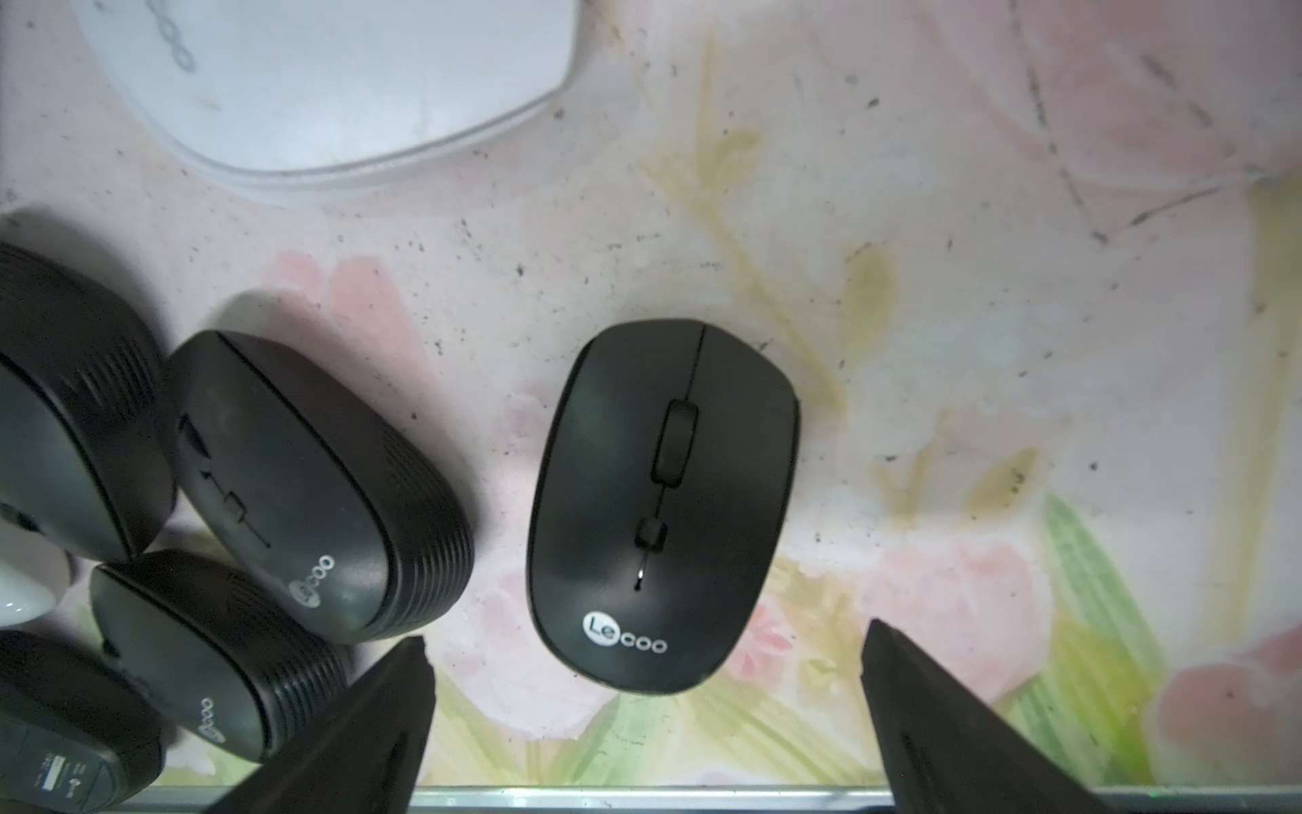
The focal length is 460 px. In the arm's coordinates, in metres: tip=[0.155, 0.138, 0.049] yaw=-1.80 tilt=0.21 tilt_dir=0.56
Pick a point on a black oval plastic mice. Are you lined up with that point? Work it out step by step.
Black oval plastic mice: pixel (675, 428)
Where the gripper would land: (656, 603)
Error right in the picture ≈ 0.004 m
Error up in the picture ≈ 0.041 m
Picture right, in the arm's axes = (cos(yaw), sin(yaw)) = (cos(-1.80), sin(-1.80)) = (-0.227, -0.974)
Picture up, in the arm's axes = (-sin(yaw), cos(yaw)) = (0.974, -0.227)
Move = error right × picture right + error up × picture up = 0.004 × (-0.227, -0.974) + 0.041 × (0.974, -0.227) = (0.039, -0.013) m
Goal = tip + move = (0.155, 0.138) + (0.039, -0.013) = (0.194, 0.125) m
Distance to move = √(0.039² + (-0.013)²) = 0.041 m
Lined up (within 0.02 m)? 0.041 ≥ 0.02, so no
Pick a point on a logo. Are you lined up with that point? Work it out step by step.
Logo: pixel (603, 631)
Where the gripper would land: (656, 603)
Error right in the picture ≈ -0.012 m
Error up in the picture ≈ -0.009 m
Picture right, in the arm's axes = (cos(yaw), sin(yaw)) = (cos(-1.80), sin(-1.80)) = (-0.227, -0.974)
Picture up, in the arm's axes = (-sin(yaw), cos(yaw)) = (0.974, -0.227)
Move = error right × picture right + error up × picture up = -0.012 × (-0.227, -0.974) + (-0.009) × (0.974, -0.227) = (-0.006, 0.014) m
Goal = tip + move = (0.155, 0.138) + (-0.006, 0.014) = (0.149, 0.152) m
Distance to move = √((-0.006)² + 0.014²) = 0.015 m
Lined up (within 0.02 m)? 0.015 < 0.02, so yes
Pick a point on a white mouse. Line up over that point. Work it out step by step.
White mouse: pixel (300, 97)
Where the gripper would land: (656, 603)
Error right in the picture ≈ -0.062 m
Error up in the picture ≈ 0.099 m
Picture right, in the arm's axes = (cos(yaw), sin(yaw)) = (cos(-1.80), sin(-1.80)) = (-0.227, -0.974)
Picture up, in the arm's axes = (-sin(yaw), cos(yaw)) = (0.974, -0.227)
Move = error right × picture right + error up × picture up = -0.062 × (-0.227, -0.974) + 0.099 × (0.974, -0.227) = (0.111, 0.038) m
Goal = tip + move = (0.155, 0.138) + (0.111, 0.038) = (0.266, 0.176) m
Distance to move = √(0.111² + 0.038²) = 0.117 m
Already lined up (within 0.02 m)? 0.117 ≥ 0.02, so no
